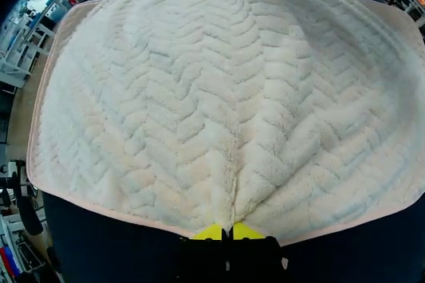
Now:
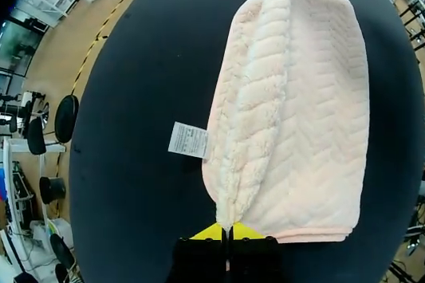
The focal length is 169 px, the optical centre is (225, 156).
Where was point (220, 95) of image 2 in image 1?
hidden
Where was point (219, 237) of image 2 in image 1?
on the gripper
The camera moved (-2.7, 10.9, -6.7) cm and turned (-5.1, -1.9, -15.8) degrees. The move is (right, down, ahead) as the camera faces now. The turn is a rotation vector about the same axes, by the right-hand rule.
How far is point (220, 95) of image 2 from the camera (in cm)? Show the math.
Match in image 1: hidden, so can't triangulate
Estimated depth ≈ 17.8 cm
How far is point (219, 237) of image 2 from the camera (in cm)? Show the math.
Match in image 1: it moves with the camera, so can't triangulate
Estimated depth ≈ 8.8 cm
